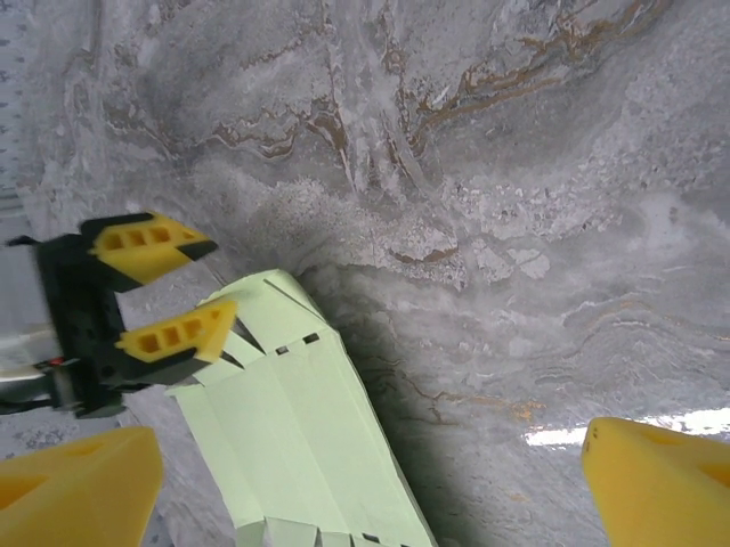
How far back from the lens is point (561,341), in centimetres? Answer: About 17.6 cm.
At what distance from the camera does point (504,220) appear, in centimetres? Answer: About 17.7 cm.
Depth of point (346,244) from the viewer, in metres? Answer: Around 0.243 m.
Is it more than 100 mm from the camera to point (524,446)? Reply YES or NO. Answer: YES
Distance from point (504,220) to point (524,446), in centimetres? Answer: My estimate is 10.5 cm.
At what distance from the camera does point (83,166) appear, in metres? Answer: Depth: 0.495 m.
